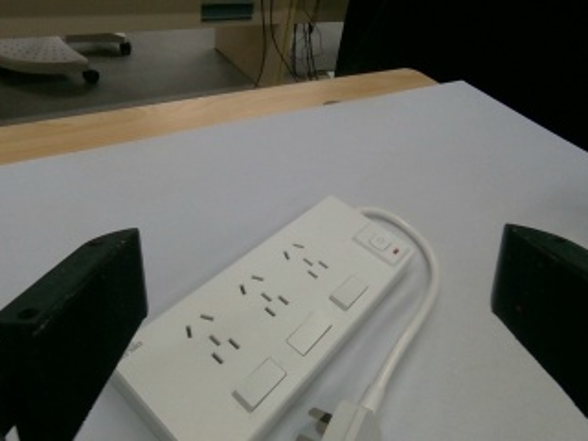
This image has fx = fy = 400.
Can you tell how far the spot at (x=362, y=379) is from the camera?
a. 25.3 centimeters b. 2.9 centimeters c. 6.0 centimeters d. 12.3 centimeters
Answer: a.
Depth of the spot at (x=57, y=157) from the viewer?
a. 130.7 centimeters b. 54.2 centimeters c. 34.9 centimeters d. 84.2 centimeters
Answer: c.
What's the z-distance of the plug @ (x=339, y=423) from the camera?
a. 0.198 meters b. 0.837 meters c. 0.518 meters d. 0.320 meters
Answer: a.
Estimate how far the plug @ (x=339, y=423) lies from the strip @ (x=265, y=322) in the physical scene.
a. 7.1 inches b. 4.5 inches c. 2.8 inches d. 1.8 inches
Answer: c.
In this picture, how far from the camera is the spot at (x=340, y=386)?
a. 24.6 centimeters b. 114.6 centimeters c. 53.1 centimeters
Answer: a.
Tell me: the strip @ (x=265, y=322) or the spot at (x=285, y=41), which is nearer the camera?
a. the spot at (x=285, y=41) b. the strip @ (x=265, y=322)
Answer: b.
